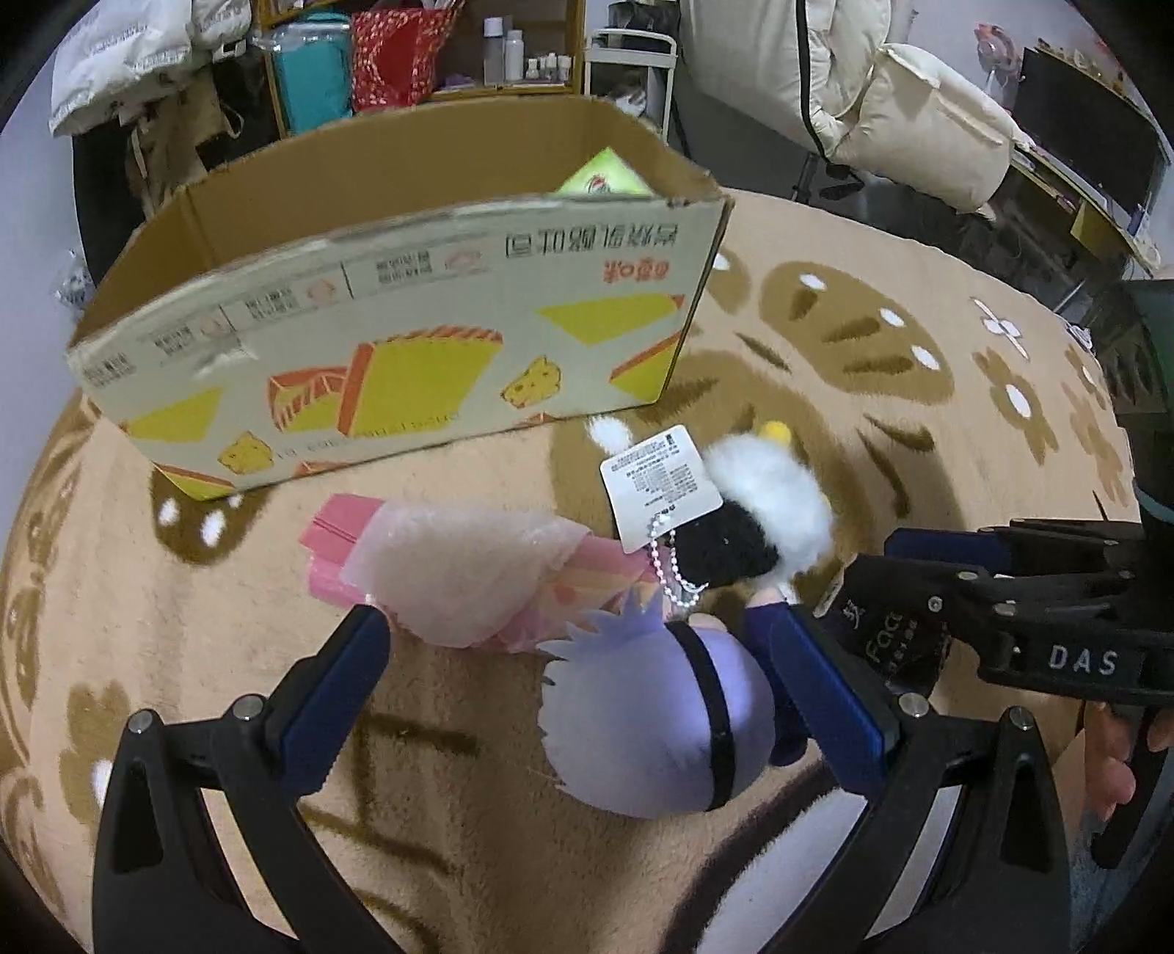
toward the cardboard box at pixel 385,282, the camera-relative depth direction for the paper tag: closer
Compared with the cardboard box at pixel 385,282, the paper tag sits to the right in the photo.
Compared with the yellow bear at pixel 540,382, the cardboard box at pixel 385,282 is, in distance from the camera, closer.
the on-screen vertical direction for getting the cardboard box at pixel 385,282 to the paper tag is down
